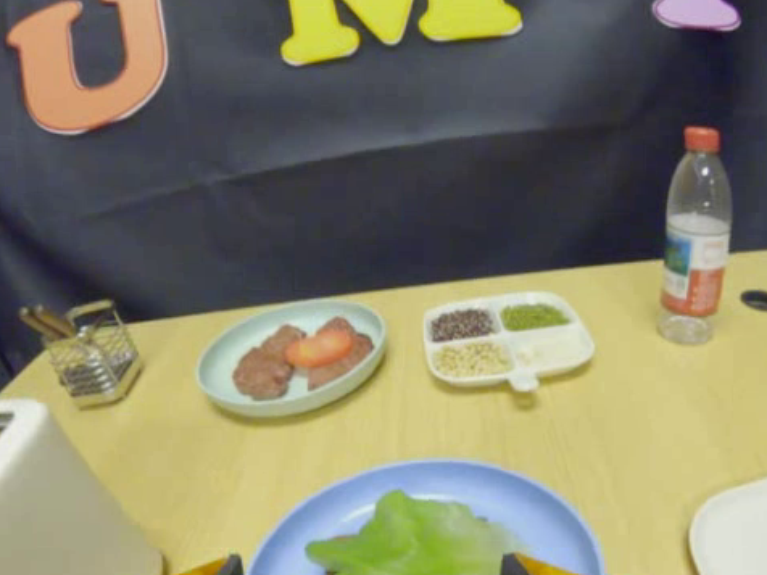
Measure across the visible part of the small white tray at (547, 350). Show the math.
Actual size ≈ 17.0 cm
Edges: (424, 354), (589, 333)
Size in the image = √((589 − 424)² + (354 − 333)²) = 166 px
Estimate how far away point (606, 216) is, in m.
0.75
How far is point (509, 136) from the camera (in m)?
0.70
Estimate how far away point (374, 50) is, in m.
0.65
